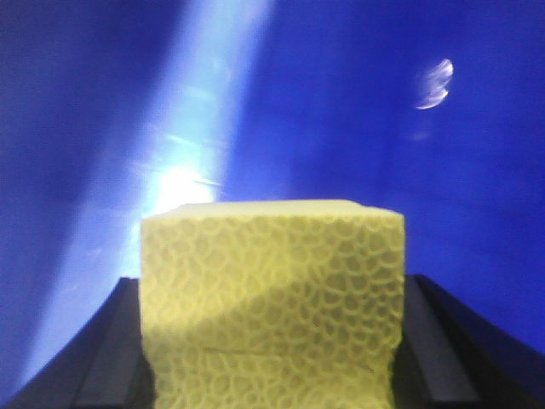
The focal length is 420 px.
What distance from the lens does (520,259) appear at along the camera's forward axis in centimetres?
24.8

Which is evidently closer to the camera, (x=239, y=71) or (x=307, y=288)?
(x=307, y=288)

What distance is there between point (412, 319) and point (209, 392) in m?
0.044

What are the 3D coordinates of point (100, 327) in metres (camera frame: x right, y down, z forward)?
(-0.035, 0.028, 0.086)

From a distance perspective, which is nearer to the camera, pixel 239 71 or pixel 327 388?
pixel 327 388

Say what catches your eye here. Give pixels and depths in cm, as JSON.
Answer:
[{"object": "yellow foam block", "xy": [272, 298], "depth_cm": 8.6}]

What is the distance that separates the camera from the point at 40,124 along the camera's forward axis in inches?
10.02

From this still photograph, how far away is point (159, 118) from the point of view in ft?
0.907

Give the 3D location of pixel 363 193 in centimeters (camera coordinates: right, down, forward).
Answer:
(5.6, 0.2, 25.8)

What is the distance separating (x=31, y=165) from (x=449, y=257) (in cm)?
25.1

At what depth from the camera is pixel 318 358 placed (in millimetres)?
86

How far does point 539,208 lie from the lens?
0.257 meters

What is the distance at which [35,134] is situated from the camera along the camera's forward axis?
25.4 cm

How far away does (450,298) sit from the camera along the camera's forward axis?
0.093 m

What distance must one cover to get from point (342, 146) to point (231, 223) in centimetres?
19.2

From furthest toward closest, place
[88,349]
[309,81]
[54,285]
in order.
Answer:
[309,81] > [54,285] > [88,349]

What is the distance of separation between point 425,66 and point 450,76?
0.68 inches

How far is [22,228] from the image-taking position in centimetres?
24.6
